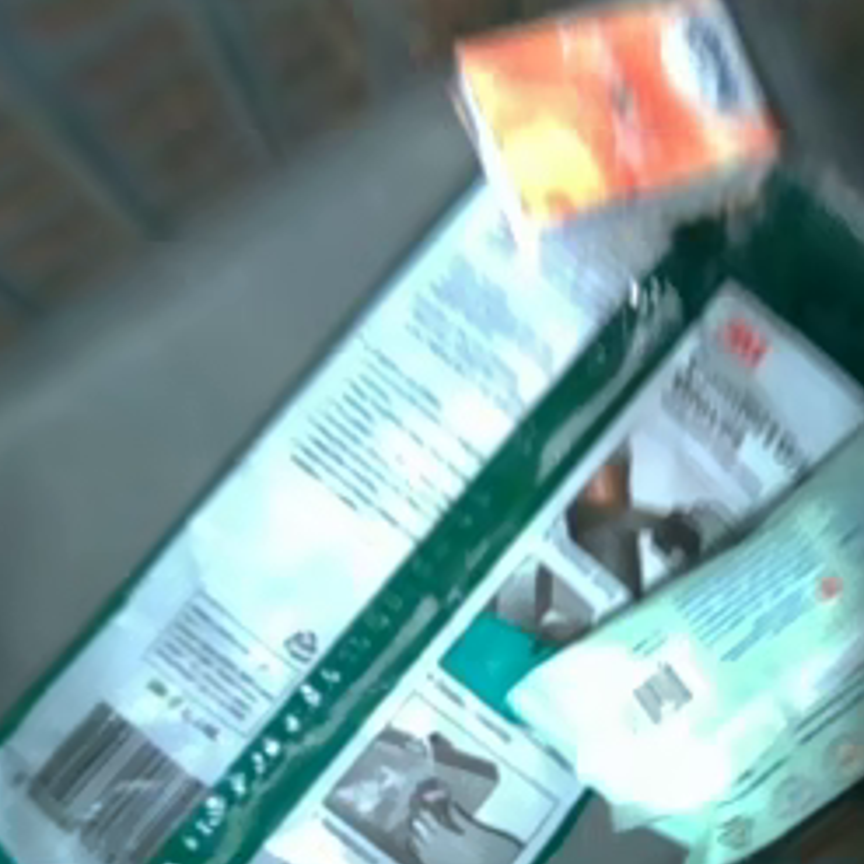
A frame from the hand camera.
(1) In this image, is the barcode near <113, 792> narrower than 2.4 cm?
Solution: nope
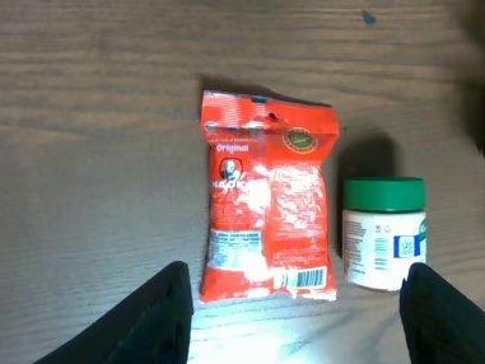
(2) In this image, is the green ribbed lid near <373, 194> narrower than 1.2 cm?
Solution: nope
